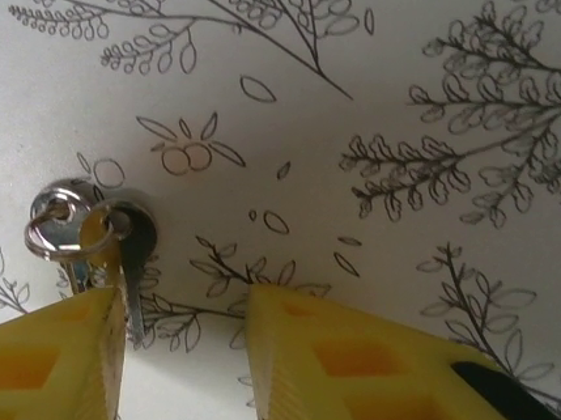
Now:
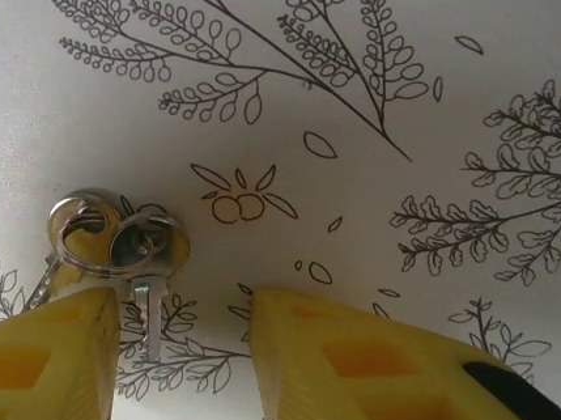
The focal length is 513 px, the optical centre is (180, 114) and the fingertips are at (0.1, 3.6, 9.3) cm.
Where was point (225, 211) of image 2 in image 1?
[174, 162]
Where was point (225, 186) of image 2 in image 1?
[171, 137]
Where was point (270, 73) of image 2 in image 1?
[199, 21]
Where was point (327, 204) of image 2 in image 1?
[273, 150]
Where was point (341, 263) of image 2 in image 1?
[296, 211]
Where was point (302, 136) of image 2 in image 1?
[239, 81]
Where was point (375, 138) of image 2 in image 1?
[312, 77]
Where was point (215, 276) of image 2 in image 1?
[173, 230]
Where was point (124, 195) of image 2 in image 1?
[81, 152]
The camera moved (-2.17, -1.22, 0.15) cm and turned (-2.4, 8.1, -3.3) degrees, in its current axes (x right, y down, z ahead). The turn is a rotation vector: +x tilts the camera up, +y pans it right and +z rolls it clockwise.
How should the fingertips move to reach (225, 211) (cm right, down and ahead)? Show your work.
Same point in image 1: (174, 162)
Lens distortion: small
With the camera's turn undone = (174, 162) rotated by (2.4, -8.1, 3.3) degrees = (99, 138)
Parallax in x = 99 - 225 = -126 px
Pixels from centre = 99 - 180 = -81 px
Depth = (focal length × move right - pixels from centre × move ahead) / parallax = (513 × (-2.17) - (-81) × 0.15) / (-126) = (-1113.21 - (-12.15)) / (-126) = -1101.06 / (-126) = 8.7 cm
Right of the camera = (x - centre x) × depth / focal length = (225 - 180) × 8.7 / 513 = 0.8 cm
Down from the camera = (y - centre y) × depth / focal length = (211 - 114) × 8.7 / 513 = 1.6 cm
Offset = (right, down, depth) - fingertips = (0.8, 1.6, 8.7) - (0.1, 3.6, 9.3) = (0.7, -2.0, -0.6) cm
Between the fingers? no
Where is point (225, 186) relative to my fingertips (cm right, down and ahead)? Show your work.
Same point in image 1: (171, 137)
Lens distortion: small
With the camera's turn undone = (171, 137) rotated by (2.4, -8.1, 3.3) degrees = (97, 113)
Parallax in x = 97 - 225 = -128 px
Pixels from centre = 97 - 180 = -83 px
Depth = (focal length × move right - pixels from centre × move ahead) / parallax = (513 × (-2.17) - (-83) × 0.15) / (-128) = (-1113.21 - (-12.45)) / (-128) = -1100.76 / (-128) = 8.6 cm
Right of the camera = (x - centre x) × depth / focal length = (225 - 180) × 8.6 / 513 = 0.8 cm
Down from the camera = (y - centre y) × depth / focal length = (186 - 114) × 8.6 / 513 = 1.2 cm
Offset = (right, down, depth) - fingertips = (0.8, 1.2, 8.6) - (0.1, 3.6, 9.3) = (0.7, -2.4, -0.7) cm
Between the fingers? no
